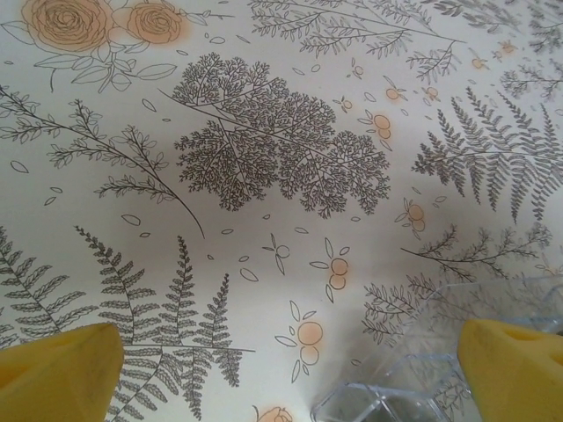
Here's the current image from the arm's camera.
Compute the norm of the vector from point (83,137) to point (471,255).
a. 8.8 in b. 18.6 in c. 4.1 in
a.
Would you say point (83,137) or point (58,400) is farther from the camera?
a. point (83,137) b. point (58,400)
a.
Distance between point (285,79) and point (406,173) please
a. 1.3 in b. 3.6 in c. 6.0 in d. 2.2 in
b.
